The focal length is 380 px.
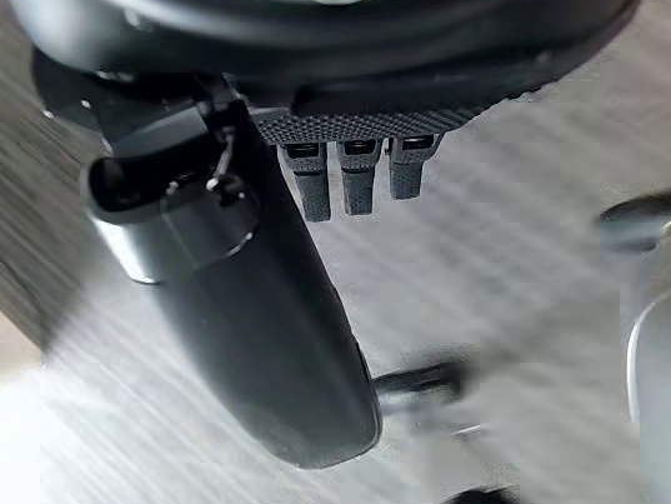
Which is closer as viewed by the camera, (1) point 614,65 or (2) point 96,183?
(2) point 96,183

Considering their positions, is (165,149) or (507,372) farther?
(507,372)

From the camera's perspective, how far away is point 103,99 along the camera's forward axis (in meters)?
0.059

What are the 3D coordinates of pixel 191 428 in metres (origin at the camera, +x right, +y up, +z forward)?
(-0.286, -0.350, 0.735)

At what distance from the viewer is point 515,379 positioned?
544 mm

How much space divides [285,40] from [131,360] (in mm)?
851

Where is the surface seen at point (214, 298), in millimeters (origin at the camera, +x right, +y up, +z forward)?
(-20, -8, 61)

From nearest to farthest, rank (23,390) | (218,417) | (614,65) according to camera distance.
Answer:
1. (614,65)
2. (218,417)
3. (23,390)

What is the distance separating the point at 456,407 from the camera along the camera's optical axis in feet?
1.863

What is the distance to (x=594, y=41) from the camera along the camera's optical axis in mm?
72

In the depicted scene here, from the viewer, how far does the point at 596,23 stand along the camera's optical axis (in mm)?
64

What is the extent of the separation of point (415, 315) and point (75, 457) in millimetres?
899

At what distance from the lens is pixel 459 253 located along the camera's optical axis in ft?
1.775

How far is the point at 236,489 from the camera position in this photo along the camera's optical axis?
2.384 ft

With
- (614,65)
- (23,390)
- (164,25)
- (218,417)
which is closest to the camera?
(164,25)

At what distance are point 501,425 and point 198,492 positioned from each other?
61.2cm

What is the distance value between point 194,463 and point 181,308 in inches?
33.34

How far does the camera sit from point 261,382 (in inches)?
2.79

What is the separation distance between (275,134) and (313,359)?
53mm

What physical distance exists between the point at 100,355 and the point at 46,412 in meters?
0.281

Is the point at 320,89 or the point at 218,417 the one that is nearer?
the point at 320,89

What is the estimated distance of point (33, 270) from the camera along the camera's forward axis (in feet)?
2.632

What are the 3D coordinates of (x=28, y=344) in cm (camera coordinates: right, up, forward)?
(-68.7, -20.7, 81.2)
